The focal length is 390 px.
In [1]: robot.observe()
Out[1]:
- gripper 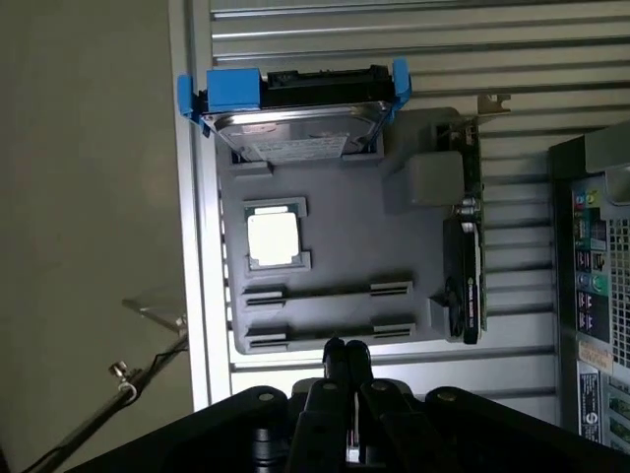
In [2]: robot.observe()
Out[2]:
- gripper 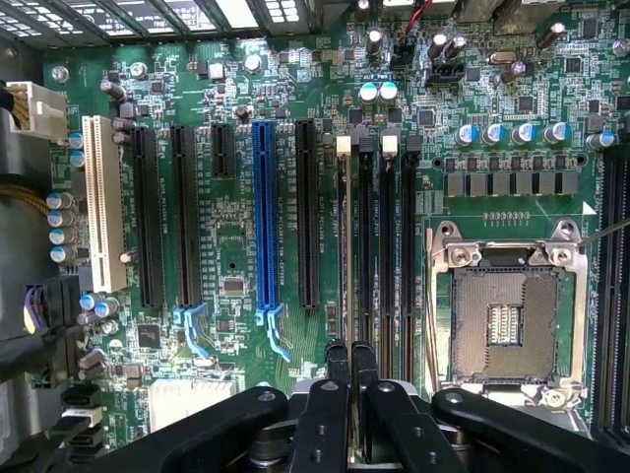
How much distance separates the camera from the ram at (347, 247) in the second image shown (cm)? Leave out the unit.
19
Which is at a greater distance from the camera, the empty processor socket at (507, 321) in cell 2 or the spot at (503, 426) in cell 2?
empty processor socket at (507, 321) in cell 2
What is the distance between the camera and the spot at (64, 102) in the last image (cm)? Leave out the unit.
20
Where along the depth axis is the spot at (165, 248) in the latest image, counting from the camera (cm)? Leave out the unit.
20
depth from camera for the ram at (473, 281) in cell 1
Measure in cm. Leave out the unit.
27
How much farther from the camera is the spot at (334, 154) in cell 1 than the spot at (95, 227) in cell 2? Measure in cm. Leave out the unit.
12
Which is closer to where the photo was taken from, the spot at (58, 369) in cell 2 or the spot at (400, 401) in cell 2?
spot at (400, 401) in cell 2
